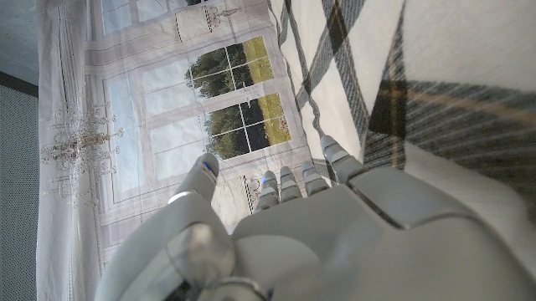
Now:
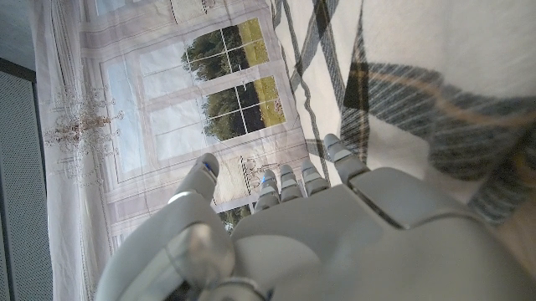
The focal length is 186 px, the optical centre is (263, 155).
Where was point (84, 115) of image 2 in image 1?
[83, 132]
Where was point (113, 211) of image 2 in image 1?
[106, 234]
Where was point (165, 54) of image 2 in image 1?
[169, 72]
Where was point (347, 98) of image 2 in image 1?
[374, 121]
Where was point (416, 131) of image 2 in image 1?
[491, 172]
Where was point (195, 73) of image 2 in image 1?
[198, 90]
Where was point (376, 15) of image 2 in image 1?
[426, 22]
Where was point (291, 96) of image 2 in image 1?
[296, 113]
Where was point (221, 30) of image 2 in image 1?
[225, 48]
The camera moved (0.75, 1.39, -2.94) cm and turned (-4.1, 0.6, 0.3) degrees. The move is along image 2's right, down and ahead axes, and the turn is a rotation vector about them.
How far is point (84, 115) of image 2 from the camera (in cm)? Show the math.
Same point in image 1: (83, 132)
Lens distortion: small
Without the rotation = (83, 132) rotated by (4.1, -0.6, -0.3) degrees = (77, 119)
Parallax in x = 77 - 84 = -7 px, too small to triangulate
Estimated depth ≈ 61.0 cm
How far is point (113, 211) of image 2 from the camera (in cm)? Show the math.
Same point in image 1: (106, 234)
Lens distortion: small, but non-square pixels can throw off triangulation
Estimated depth ≈ 57.8 cm
